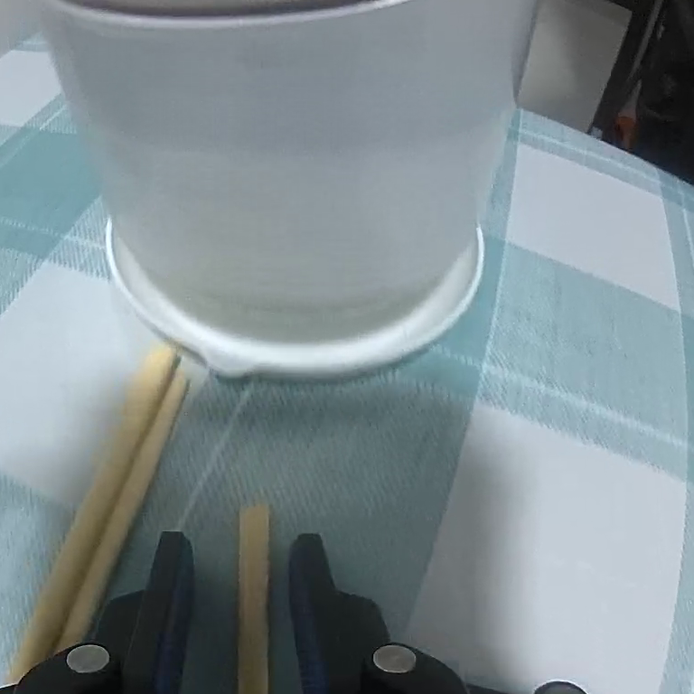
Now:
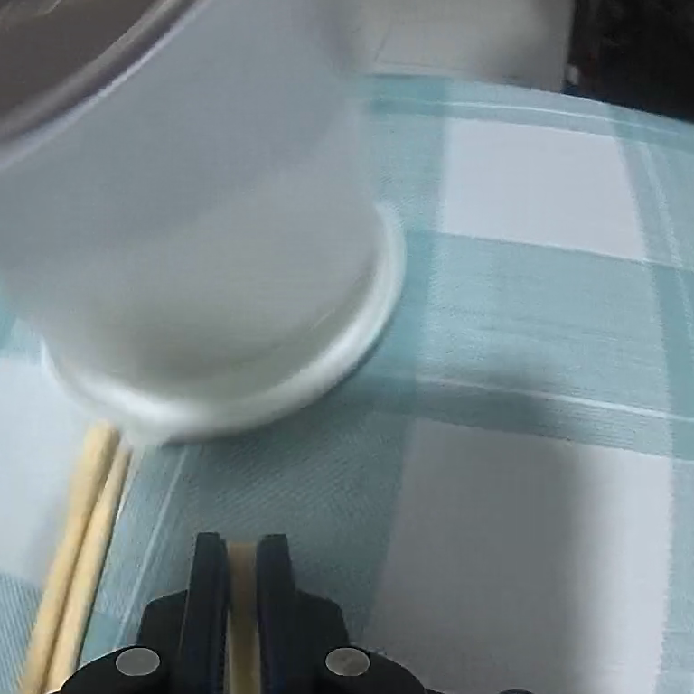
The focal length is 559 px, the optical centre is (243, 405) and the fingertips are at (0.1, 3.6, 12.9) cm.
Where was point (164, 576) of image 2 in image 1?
[213, 519]
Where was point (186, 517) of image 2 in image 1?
[242, 458]
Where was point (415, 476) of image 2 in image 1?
[470, 456]
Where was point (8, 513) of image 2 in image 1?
[34, 422]
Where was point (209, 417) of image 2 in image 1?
[280, 358]
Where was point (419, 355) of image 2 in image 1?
[483, 344]
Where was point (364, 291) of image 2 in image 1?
[444, 274]
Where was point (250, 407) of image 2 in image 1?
[324, 357]
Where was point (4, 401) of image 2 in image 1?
[42, 308]
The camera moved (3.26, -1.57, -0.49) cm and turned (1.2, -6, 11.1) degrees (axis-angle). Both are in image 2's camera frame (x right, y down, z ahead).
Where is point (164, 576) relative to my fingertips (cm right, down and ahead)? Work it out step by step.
In image 1: (213, 519)
Lens distortion: small
Corrected for the turn = (213, 519) rotated by (-1.2, 6, -11.1) degrees = (295, 529)
Disparity in x = 295 - 164 = 131 px
Pixels from centre = 295 - 243 = 52 px
Depth = (focal length · move right - pixels from centre · move ahead) / disparity = (559 · 3.26 - 52 · (-0.49)) / 131 = (1822.34 - (-25.48)) / 131 = 1847.82 / 131 = 14.1 cm
Right of the camera ≈ -2.1 cm
Down from the camera ≈ 4.5 cm
Offset = (right, down, depth) - fingertips = (-2.1, 4.5, 14.1) - (0.1, 3.6, 12.9) = (-2.2, 0.9, 1.2) cm
Between the fingers? maybe
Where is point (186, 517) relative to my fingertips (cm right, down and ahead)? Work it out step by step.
In image 1: (242, 458)
Lens distortion: small
Corrected for the turn = (242, 458) rotated by (-1.2, 6, -11.1) degrees = (312, 464)
Disparity in x = 312 - 186 = 126 px
Pixels from centre = 312 - 243 = 69 px
Depth = (focal length · move right - pixels from centre · move ahead) / disparity = (559 · 3.26 - 69 · (-0.49)) / 126 = (1822.34 - (-33.81)) / 126 = 1856.15 / 126 = 14.7 cm
Right of the camera = (x - centre x) · depth / focal length = (186 - 243) · 14.7 / 559 = -1.5 cm
Down from the camera = (y - centre y) · depth / focal length = (517 - 405) · 14.7 / 559 = 2.9 cm
Offset = (right, down, depth) - fingertips = (-1.5, 2.9, 14.7) - (0.1, 3.6, 12.9) = (-1.6, -0.7, 1.8) cm
Between the fingers? no
